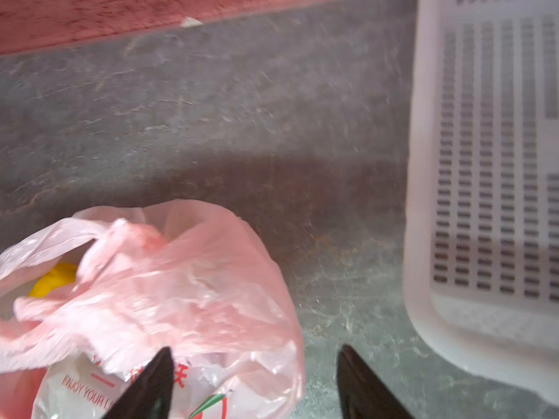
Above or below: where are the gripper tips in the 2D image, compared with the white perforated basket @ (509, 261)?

Below

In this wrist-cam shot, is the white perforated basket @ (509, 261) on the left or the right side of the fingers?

Right

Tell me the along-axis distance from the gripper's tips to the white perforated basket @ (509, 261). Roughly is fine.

4in

